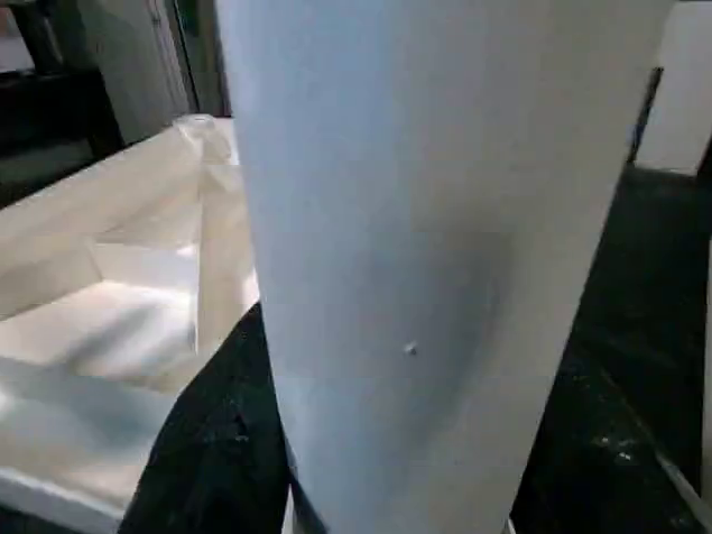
[request] depth from camera for the leg located at (x=445, y=224)
I need it in m. Just the number.
[reply] 0.046
[request] depth from camera for point (x=224, y=439)
I need it in m. Just the number.
[reply] 0.064
[request] depth from camera for point (x=621, y=498)
I need it in m. Just the number.
[reply] 0.060
[request] depth from camera for point (x=230, y=450)
I need it in m. Just the number.
[reply] 0.064
[request] depth from camera for point (x=546, y=511)
I need it in m. Just the number.
[reply] 0.071
[request] depth from camera for point (x=450, y=193)
I need it in m. Just the number.
[reply] 0.045
